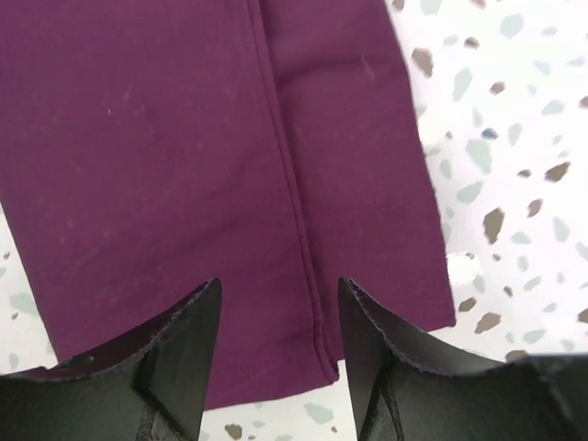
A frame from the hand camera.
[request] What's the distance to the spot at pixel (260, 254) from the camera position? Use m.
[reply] 0.224m
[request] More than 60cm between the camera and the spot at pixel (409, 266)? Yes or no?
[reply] no
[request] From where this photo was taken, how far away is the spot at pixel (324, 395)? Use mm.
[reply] 256mm
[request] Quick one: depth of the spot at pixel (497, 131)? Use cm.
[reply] 24.5cm
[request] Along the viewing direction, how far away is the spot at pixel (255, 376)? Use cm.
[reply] 23.6cm
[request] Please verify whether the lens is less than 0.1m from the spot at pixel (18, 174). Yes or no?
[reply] no
